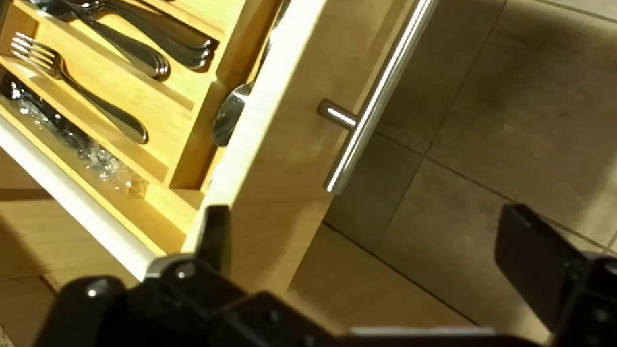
> Tell me whether the spot at (359, 85) is closer to the camera than the lone fork located at (83, 93). Return a boolean.
True
> How far away does the handle located at (398, 62) sit from the point where this was shot? [cm]
26.4 centimeters.
> What's the depth of the spot at (524, 160) in this frame? [cm]
94.6 centimeters.
> distance from the handle located at (398, 62) to the lone fork located at (83, 93)? [cm]
30.9 centimeters.
> Compare the spot at (179, 46) with the spot at (382, 27): which one is closer to the camera?
The spot at (382, 27).
> hey which is further back, the spot at (607, 42) or the spot at (183, 221)
The spot at (607, 42).
> Give an estimate of the distance between the spot at (607, 42) and the spot at (382, 27). [cm]
77.7 centimeters.
